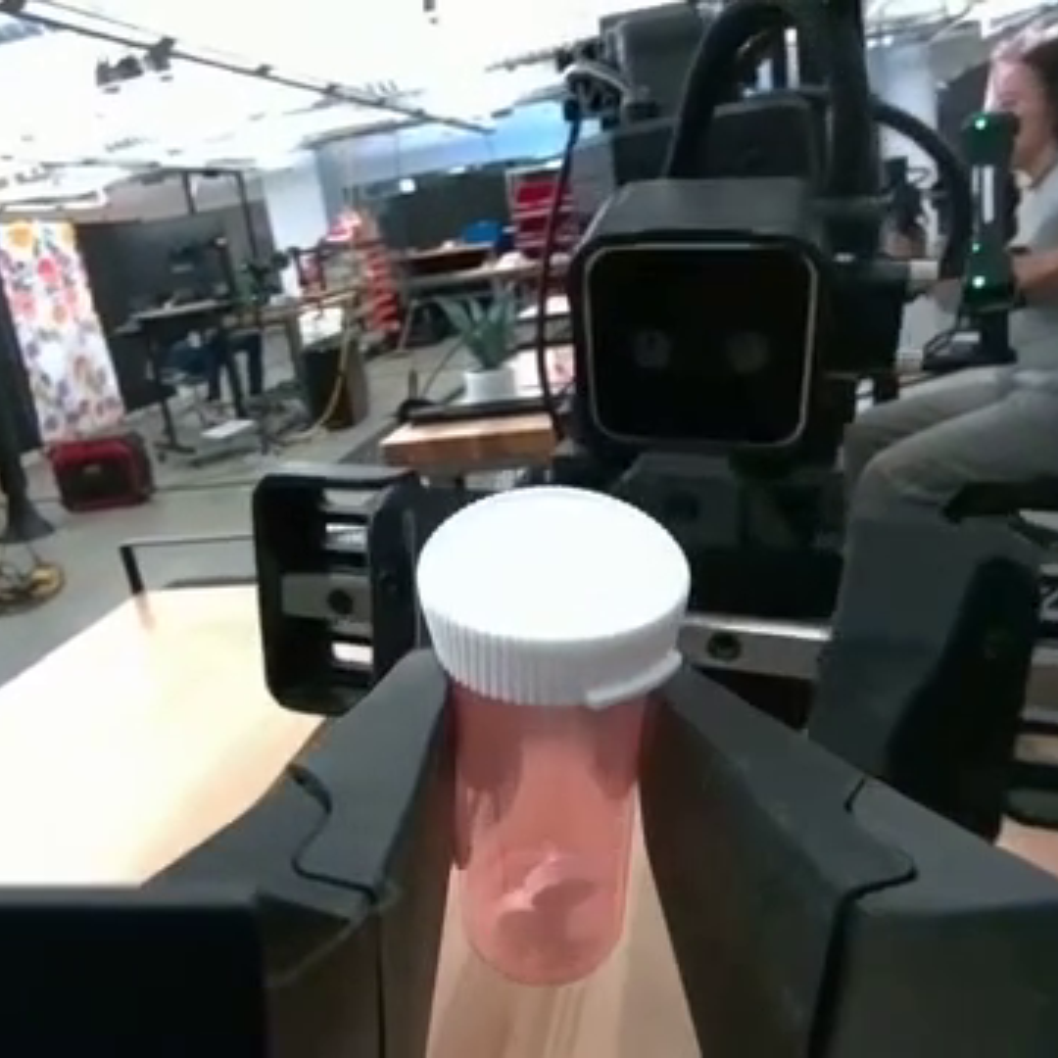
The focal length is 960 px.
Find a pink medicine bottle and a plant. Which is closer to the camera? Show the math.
Pink medicine bottle: pixel (548, 571), depth ~ 9.3 cm
Plant: pixel (483, 318), depth ~ 195.9 cm
Comparison: 9.3 < 195.9
Closer to the camera: pink medicine bottle
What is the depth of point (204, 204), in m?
5.279
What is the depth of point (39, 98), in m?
4.965
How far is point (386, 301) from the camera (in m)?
5.303
